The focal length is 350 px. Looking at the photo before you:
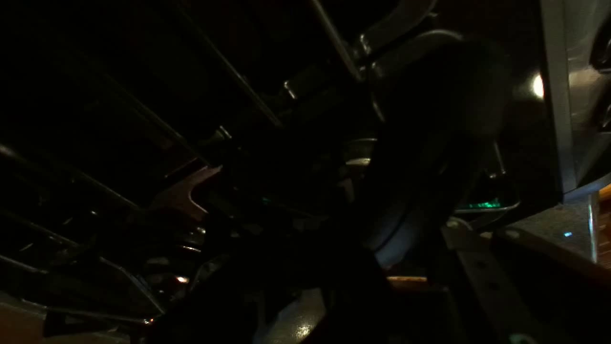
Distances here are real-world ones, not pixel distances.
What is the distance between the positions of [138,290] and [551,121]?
40.1 cm

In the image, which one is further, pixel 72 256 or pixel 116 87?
pixel 72 256

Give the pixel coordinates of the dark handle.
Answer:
[429,157]

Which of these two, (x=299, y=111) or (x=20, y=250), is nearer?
(x=299, y=111)

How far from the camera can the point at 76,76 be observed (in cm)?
19.6

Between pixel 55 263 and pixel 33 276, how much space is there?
0.098 feet

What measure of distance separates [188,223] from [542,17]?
0.986ft

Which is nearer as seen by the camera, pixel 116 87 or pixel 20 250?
pixel 116 87

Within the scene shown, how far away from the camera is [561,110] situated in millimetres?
282

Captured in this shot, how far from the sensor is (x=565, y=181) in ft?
1.106

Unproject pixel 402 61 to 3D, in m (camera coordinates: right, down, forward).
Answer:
(0.057, -0.067, 0.209)

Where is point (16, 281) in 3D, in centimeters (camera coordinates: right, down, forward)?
(-25.0, 9.3, 30.1)

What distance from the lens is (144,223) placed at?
0.937ft

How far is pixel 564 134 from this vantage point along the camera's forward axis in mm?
300

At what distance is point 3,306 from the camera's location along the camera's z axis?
403mm

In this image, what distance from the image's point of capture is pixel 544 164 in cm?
31.9

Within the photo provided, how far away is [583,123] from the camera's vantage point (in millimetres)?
299

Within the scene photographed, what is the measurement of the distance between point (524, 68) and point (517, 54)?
1.6cm
